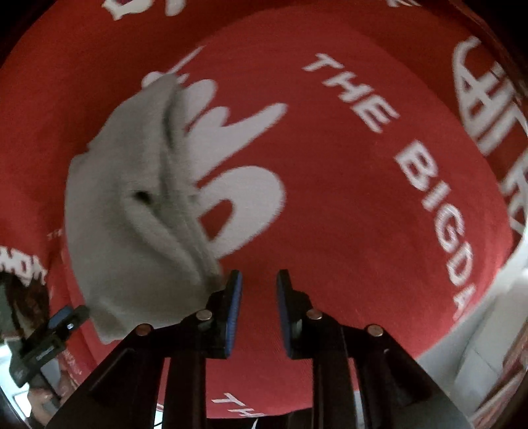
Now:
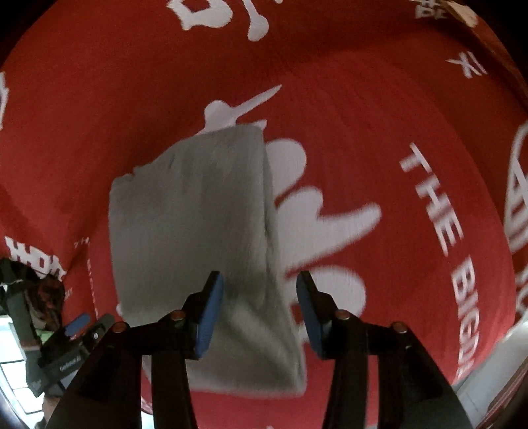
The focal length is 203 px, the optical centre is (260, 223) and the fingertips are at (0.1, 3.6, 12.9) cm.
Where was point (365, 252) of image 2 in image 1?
[272, 145]
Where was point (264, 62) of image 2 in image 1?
[186, 31]
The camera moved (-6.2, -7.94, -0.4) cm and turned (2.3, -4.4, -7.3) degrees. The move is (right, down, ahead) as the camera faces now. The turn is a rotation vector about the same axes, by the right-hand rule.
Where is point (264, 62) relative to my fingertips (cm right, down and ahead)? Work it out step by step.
In image 1: (186, 31)
Lens distortion: too large to triangulate
Depth ≈ 19.9 cm
Right of the camera ≈ 0.6 cm
Down from the camera ≈ -20.6 cm
Offset = (right, down, depth) - fingertips = (0.6, -20.6, 19.9) - (0.1, 3.6, 12.9) = (0.5, -24.2, 7.0) cm
Is that point where the fingertips would close? no
